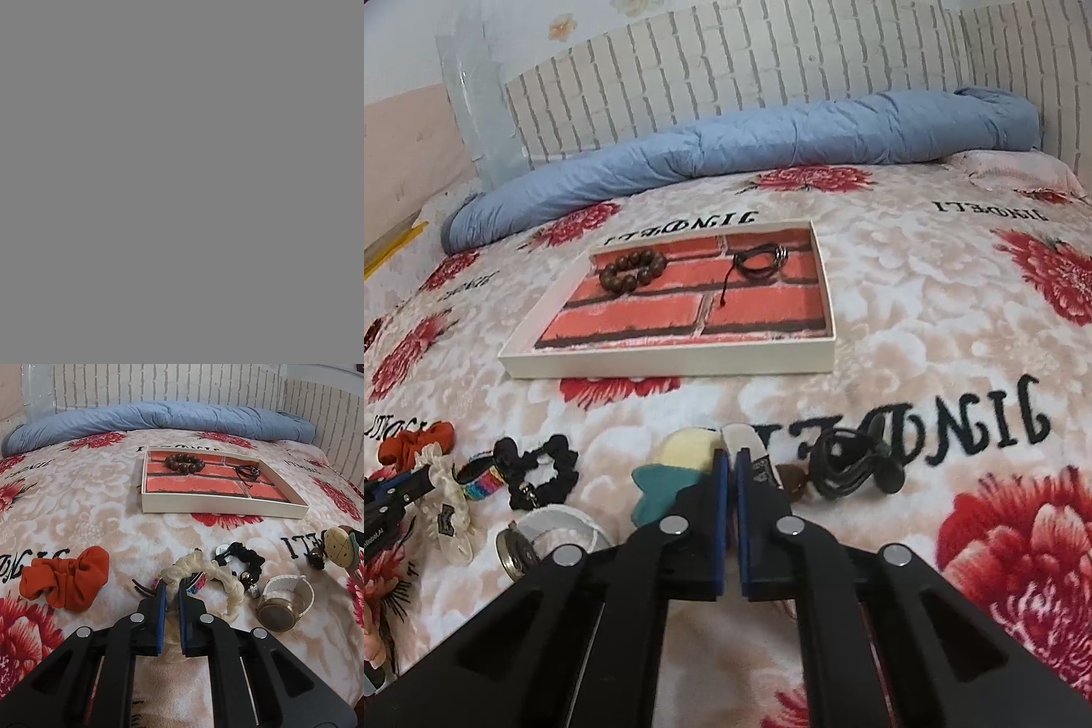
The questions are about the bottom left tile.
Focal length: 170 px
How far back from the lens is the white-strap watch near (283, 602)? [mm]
Approximately 137 mm.
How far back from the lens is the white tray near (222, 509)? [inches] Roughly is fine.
It's about 10 in away.
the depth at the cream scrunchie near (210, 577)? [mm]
128 mm, roughly.
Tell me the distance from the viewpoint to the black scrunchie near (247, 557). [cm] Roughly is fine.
Maybe 20 cm.
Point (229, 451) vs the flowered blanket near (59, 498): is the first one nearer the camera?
No
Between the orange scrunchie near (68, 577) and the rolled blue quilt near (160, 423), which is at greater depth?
The rolled blue quilt, I'd say.
